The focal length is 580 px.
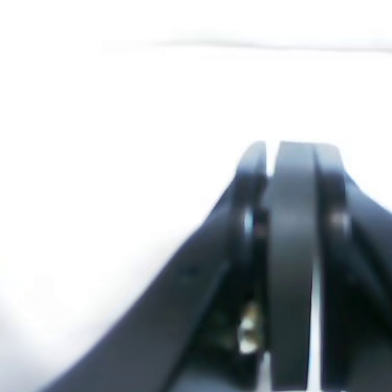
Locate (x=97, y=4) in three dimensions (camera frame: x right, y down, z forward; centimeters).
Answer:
(-2.6, -5.3, 17.2)

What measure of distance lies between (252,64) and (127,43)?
0.035 m

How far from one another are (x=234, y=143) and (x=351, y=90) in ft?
0.121

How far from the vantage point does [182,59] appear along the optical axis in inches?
6.54

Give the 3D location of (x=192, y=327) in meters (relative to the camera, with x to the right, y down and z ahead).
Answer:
(0.000, 0.016, 0.070)

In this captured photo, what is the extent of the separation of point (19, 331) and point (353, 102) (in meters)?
0.106

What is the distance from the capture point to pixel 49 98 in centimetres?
16.5

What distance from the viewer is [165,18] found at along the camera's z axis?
0.169 meters

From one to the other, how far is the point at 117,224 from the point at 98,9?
0.062 metres

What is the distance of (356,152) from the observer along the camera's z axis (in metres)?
0.156

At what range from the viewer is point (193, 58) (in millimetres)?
166

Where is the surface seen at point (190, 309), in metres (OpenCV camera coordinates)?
(0.000, 0.014, 0.073)

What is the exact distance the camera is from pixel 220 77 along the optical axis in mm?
164

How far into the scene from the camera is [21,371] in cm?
14.6

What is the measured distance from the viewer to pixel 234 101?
0.162m

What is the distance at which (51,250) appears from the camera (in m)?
0.155
